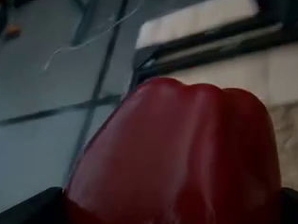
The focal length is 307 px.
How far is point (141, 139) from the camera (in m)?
0.089
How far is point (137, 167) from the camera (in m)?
0.086
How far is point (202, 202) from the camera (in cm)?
7.8
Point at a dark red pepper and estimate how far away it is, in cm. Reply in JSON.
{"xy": [172, 191], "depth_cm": 8.1}
